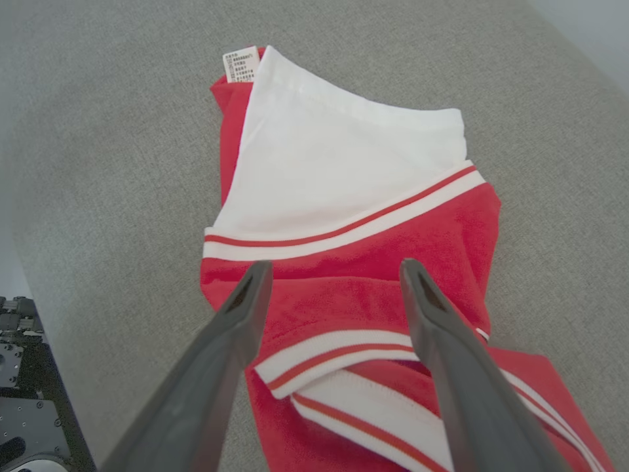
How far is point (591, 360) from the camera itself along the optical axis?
15.9 cm

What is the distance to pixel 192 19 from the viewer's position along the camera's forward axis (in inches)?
9.78

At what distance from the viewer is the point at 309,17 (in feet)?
0.78

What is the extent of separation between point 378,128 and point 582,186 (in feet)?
0.46

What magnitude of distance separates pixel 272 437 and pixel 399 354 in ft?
0.20

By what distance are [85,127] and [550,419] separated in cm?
32.1

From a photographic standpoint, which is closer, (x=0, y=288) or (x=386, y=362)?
(x=386, y=362)

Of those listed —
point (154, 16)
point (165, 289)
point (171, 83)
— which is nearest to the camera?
point (165, 289)

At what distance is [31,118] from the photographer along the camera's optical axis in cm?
25.3

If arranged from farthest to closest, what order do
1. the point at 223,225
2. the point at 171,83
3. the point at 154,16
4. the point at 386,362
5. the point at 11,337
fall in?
the point at 11,337, the point at 154,16, the point at 171,83, the point at 223,225, the point at 386,362

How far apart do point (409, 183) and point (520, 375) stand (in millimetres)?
108

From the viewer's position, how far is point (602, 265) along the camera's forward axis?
17.4 centimetres

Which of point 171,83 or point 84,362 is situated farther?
point 171,83

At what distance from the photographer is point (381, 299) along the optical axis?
0.14 metres

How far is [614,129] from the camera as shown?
0.679 feet

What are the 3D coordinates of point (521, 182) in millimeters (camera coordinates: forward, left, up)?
(190, -131, 34)

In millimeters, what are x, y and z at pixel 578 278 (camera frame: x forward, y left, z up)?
(172, -155, -25)

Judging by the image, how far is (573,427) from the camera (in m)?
0.12

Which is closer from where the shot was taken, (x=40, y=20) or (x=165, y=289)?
(x=165, y=289)

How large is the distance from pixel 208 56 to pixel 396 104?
5.48 inches

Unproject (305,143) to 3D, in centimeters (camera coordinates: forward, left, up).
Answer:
(18.2, 0.5, 5.2)

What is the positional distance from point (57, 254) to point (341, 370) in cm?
21.2

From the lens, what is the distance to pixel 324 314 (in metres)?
0.14
